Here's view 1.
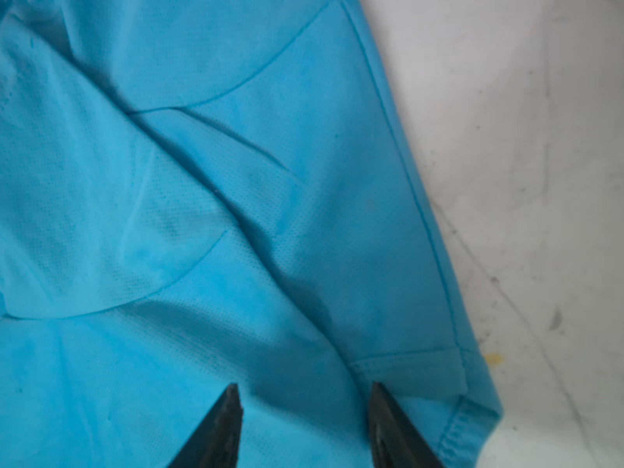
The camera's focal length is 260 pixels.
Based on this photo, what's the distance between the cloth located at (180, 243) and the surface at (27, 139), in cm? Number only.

9.7

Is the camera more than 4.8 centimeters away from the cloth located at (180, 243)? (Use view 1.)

Yep.

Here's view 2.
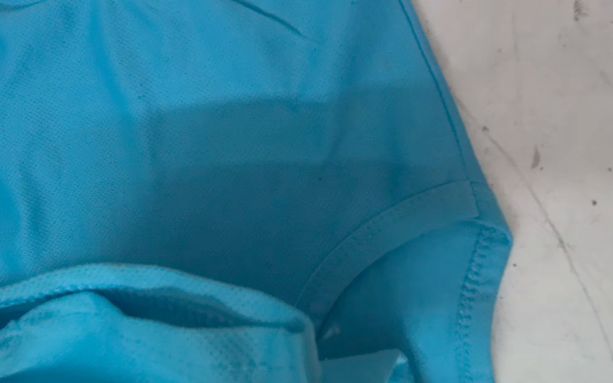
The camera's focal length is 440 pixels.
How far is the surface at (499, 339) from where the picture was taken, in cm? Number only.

17.9

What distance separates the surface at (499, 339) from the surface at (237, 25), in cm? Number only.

16.5

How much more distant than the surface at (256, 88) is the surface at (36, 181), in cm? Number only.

2.9

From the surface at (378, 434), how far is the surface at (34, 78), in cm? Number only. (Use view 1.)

20.4

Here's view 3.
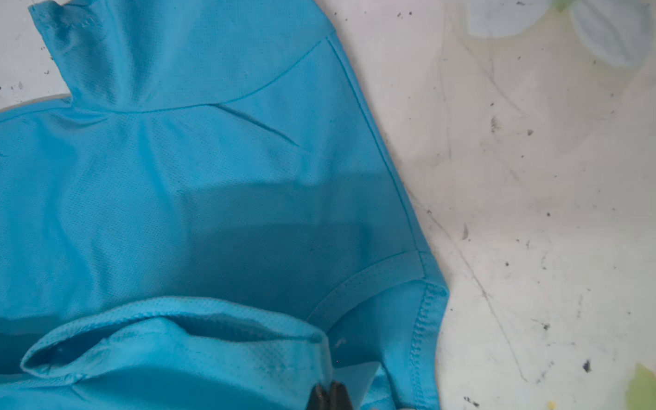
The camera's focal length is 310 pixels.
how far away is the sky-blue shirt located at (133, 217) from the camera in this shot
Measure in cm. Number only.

20.6

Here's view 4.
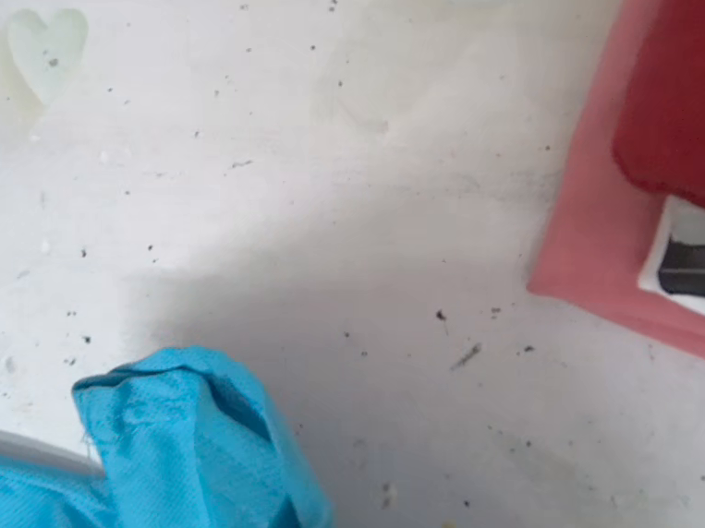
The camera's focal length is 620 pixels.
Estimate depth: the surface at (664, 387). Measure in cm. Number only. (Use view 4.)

18.5

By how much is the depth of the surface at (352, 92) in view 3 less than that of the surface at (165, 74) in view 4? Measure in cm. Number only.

3.9

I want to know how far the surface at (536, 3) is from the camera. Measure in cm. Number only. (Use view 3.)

16.1

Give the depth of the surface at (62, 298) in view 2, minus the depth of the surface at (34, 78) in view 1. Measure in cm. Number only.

6.0

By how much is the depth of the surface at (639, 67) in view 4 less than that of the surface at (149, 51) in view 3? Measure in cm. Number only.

5.4

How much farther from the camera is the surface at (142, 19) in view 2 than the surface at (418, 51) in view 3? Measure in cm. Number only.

2.8

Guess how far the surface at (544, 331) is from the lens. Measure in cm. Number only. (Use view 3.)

15.9

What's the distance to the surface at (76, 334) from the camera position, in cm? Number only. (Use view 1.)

13.4

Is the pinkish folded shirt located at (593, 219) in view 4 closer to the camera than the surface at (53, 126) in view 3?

Yep.

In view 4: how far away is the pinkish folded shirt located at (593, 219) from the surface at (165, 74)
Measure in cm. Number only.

14.7

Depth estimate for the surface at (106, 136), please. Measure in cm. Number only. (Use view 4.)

21.8

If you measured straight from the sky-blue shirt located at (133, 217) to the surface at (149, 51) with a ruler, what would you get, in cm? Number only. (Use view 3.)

9.9

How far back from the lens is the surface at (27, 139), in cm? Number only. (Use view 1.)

12.7

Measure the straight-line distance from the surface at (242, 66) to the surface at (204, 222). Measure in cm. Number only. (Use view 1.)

6.1

